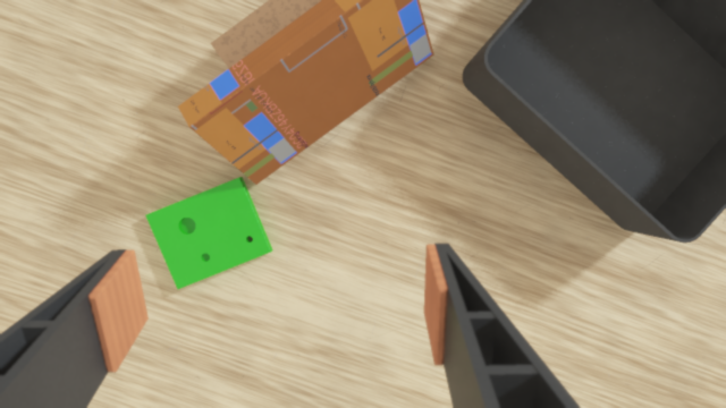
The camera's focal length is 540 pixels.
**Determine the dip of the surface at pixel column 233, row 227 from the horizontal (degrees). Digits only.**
0

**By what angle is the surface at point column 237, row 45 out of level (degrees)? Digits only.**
0

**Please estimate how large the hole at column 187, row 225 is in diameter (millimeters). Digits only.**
12

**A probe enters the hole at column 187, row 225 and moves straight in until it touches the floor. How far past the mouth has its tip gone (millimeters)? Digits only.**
5

